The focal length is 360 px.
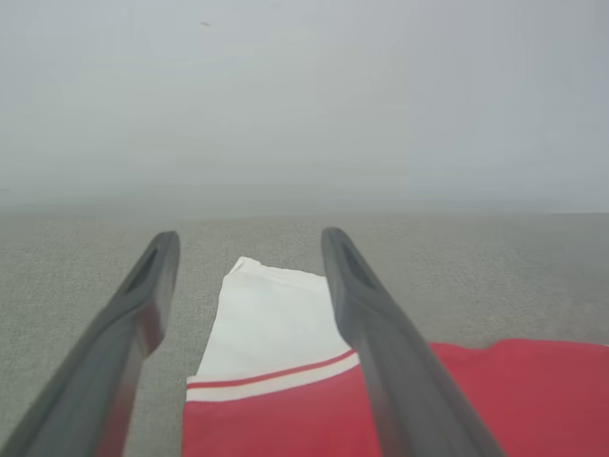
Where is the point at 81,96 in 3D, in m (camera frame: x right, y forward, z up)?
(-0.262, 0.392, 0.155)

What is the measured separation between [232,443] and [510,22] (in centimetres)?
54.6

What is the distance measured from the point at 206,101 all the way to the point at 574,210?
74.9 centimetres

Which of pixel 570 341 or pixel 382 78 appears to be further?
pixel 382 78

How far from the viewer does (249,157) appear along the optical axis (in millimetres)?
498

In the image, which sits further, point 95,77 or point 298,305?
point 95,77

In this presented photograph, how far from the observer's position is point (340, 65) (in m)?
0.442

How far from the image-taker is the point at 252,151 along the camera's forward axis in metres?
0.494

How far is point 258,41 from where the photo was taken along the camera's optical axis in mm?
400

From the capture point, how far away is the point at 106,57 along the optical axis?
0.371m

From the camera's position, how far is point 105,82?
389 mm

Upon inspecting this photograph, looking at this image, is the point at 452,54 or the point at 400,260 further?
the point at 452,54

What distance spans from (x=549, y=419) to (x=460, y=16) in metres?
0.425

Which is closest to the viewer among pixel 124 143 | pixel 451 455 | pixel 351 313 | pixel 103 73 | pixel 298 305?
pixel 451 455

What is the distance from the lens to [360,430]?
24.2 centimetres

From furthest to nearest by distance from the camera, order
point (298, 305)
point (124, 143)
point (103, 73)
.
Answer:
point (124, 143)
point (103, 73)
point (298, 305)

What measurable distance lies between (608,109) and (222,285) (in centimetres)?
67.1

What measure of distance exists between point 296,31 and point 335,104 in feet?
0.352

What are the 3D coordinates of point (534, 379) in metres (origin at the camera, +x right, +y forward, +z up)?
(0.179, 0.300, -0.118)

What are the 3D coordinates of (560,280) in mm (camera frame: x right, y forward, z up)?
(272, 409, -56)

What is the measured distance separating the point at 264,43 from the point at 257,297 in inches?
11.31

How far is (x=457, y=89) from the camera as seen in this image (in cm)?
50.5

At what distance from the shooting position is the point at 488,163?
0.613 meters
